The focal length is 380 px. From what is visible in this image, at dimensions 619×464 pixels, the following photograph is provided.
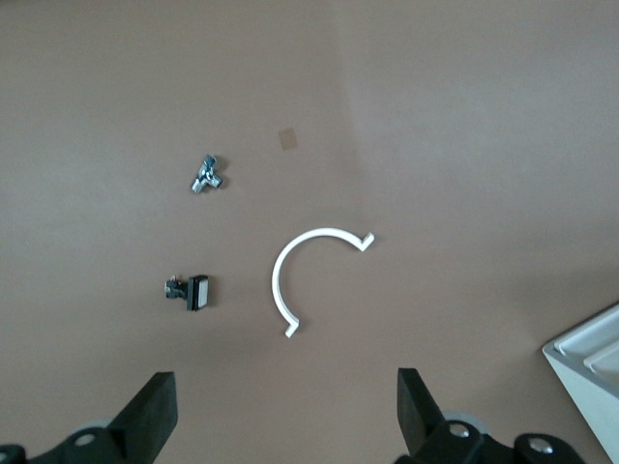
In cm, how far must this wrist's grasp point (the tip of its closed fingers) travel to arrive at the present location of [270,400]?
47.5

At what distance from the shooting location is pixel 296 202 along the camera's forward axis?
1.854 feet

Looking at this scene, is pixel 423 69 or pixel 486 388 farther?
pixel 486 388

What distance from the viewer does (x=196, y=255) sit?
57.7 centimetres

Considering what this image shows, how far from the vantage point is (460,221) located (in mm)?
560

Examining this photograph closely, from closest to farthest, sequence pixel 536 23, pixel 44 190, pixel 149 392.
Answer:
pixel 149 392
pixel 536 23
pixel 44 190

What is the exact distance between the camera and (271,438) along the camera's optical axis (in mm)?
598

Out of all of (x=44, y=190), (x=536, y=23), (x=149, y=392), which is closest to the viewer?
(x=149, y=392)

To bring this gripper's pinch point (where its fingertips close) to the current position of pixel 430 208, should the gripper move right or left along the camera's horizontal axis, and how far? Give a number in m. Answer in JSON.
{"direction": "right", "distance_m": 0.187}

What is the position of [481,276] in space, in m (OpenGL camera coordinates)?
(0.256, -0.062, -0.566)

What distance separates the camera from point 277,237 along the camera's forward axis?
1.871ft

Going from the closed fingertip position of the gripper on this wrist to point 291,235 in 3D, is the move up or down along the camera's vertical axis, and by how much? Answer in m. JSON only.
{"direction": "up", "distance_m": 0.064}

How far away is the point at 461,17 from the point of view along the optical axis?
535 mm

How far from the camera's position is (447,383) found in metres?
0.581

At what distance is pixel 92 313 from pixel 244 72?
0.444 meters

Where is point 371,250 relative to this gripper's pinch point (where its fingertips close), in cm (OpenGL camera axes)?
(10.0, 4.0, -40.3)

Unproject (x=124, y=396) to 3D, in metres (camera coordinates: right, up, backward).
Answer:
(-0.304, -0.259, -0.599)

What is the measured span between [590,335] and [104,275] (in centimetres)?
74.1

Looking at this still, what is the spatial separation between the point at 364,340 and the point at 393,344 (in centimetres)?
4.5

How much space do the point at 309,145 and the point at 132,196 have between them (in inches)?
11.16

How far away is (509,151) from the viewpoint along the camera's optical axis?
0.549m

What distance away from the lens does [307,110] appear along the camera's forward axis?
0.553m

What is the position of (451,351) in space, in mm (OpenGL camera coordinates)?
(214, -178, -577)

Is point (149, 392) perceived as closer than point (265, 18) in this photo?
Yes

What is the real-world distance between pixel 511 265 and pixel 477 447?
53.2 centimetres

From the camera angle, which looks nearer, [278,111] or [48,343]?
[278,111]

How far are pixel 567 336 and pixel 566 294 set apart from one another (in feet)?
0.208
